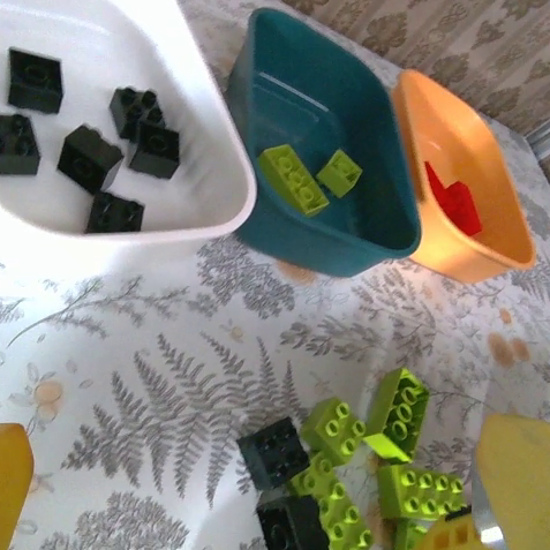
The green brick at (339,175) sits 41.0 centimeters from the camera.
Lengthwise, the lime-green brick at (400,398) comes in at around 6.9 centimeters.
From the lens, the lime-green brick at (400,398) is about 33.0 centimeters away.
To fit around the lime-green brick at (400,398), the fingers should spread 3.8 centimeters.
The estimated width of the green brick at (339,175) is 3.3 centimeters.
